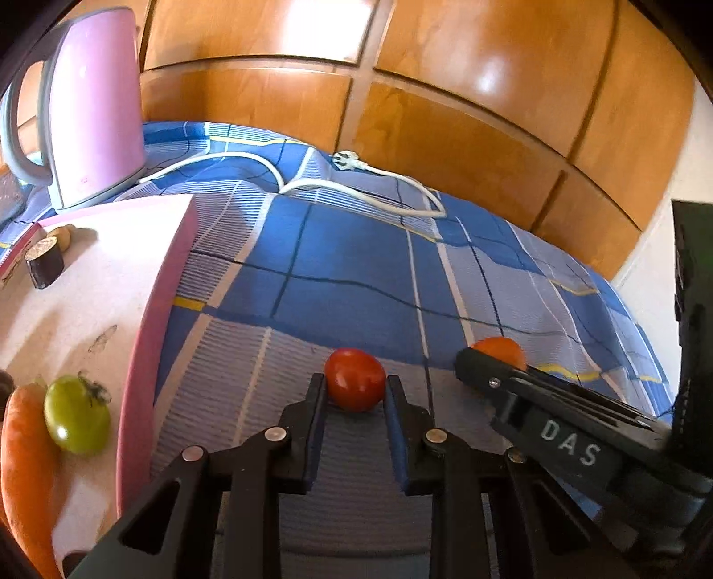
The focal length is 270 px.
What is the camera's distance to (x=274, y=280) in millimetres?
172

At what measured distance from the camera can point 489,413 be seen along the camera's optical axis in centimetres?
14.3

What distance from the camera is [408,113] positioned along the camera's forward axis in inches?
12.45

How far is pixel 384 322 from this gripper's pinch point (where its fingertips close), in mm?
53

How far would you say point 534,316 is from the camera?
233mm

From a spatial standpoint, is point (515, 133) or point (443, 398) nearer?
point (443, 398)

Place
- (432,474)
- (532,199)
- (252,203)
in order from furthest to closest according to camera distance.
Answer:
(532,199), (252,203), (432,474)

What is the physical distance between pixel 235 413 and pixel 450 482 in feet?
0.304

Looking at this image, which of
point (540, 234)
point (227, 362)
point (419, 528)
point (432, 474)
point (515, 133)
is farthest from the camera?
point (540, 234)

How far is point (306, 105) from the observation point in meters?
0.310

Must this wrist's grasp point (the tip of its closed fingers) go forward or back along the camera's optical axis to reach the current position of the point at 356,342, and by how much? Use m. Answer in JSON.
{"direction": "forward", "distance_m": 0.025}

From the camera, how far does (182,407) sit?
100 millimetres

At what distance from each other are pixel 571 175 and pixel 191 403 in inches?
24.02

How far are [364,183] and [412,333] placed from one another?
219 mm

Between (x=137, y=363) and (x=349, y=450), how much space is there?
0.096 meters

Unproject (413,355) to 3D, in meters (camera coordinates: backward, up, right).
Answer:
(-0.161, -0.027, 0.036)

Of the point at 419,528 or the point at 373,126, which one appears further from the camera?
the point at 373,126

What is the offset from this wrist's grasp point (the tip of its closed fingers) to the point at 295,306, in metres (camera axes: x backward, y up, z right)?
(-0.032, 0.037, -0.035)

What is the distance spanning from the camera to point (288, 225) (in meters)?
0.208

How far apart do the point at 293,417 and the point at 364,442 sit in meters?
0.045

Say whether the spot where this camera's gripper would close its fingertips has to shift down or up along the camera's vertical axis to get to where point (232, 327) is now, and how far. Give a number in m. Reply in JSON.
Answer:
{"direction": "up", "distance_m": 0.025}

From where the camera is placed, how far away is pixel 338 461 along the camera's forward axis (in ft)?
0.347

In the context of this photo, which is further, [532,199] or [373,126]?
[532,199]

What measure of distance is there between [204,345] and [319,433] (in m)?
0.080

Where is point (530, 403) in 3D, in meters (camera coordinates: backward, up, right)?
(-0.063, -0.026, 0.050)

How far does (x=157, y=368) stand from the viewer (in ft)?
0.338

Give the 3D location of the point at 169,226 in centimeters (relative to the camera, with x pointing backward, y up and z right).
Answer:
(-13.4, 5.2, -11.3)
